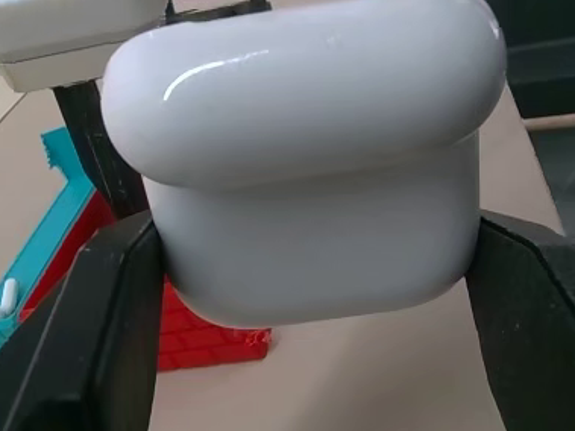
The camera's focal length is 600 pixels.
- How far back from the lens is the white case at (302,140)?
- 7.2 centimetres
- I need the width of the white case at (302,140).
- 4.6 centimetres
